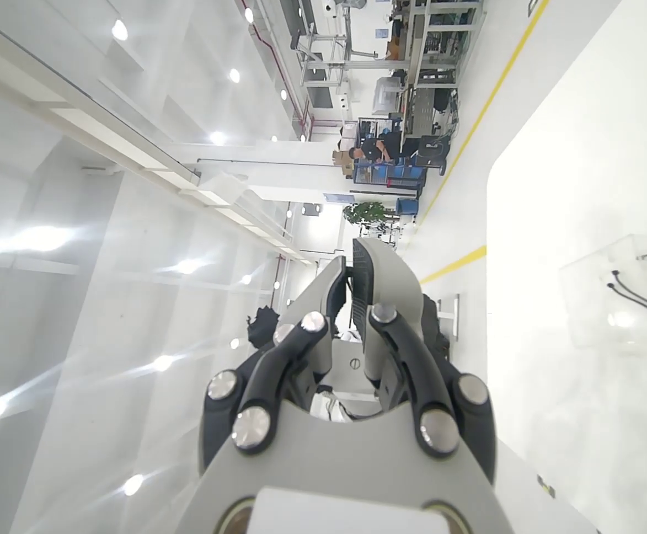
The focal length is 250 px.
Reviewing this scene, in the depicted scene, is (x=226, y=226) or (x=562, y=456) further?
(x=226, y=226)

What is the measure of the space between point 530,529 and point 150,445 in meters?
5.687

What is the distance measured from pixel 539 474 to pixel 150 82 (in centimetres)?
531.5

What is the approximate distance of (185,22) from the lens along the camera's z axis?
12.417 feet

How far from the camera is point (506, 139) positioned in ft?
5.751

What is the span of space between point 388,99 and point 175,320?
18.228 ft

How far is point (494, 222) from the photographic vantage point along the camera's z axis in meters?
0.520

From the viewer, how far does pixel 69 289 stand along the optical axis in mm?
3851

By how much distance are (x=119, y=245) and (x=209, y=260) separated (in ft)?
5.451

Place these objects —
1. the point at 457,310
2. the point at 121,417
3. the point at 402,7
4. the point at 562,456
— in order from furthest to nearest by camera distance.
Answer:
1. the point at 121,417
2. the point at 402,7
3. the point at 457,310
4. the point at 562,456

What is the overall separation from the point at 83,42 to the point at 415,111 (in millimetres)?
4248

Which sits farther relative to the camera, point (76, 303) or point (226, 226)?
point (226, 226)

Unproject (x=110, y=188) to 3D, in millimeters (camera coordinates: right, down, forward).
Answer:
(-3336, -1266, 4215)

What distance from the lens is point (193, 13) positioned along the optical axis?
3.966m

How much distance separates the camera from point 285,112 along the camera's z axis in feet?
20.135

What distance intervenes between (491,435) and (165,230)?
5.693 metres

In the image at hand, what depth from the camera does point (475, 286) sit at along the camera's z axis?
2136mm

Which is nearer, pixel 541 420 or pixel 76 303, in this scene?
pixel 541 420

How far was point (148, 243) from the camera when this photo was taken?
4.644 m

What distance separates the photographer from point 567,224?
0.993 feet

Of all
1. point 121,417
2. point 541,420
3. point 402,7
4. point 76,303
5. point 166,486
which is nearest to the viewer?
point 541,420

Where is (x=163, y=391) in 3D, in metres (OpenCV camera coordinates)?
(-2.852, 2.230, 4.933)

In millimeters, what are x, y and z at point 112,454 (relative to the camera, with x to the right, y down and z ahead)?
(-3185, 2841, 4282)
